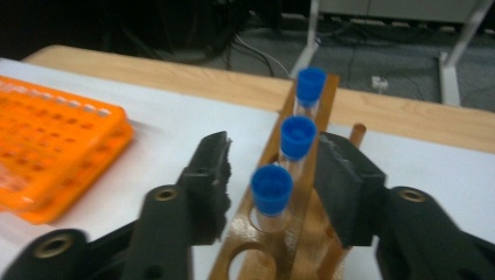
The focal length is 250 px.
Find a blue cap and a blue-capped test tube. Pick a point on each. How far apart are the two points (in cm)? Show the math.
Blue cap: pixel (272, 179), depth: about 10.0 cm
Blue-capped test tube: pixel (312, 76), depth: about 14.4 cm
Gap in the image plane: about 5.8 cm
Depth gap = 14.4 - 10.0 = 4.4 cm
Total distance = sqrt(gap in the image plane^2 + depth gap^2) = sqrt(5.8^2 + 4.4^2) = 7.3 cm
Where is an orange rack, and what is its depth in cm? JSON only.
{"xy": [65, 131], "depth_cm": 24.5}
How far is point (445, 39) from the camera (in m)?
1.613
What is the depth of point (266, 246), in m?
0.119
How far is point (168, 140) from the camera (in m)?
0.293
